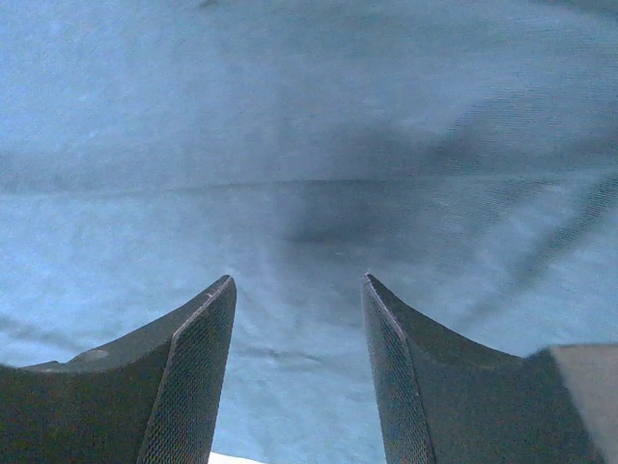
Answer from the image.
Q: Report fingertip-to-black cloth at x=309, y=127 range. Roughly is fine.
A: 60 millimeters
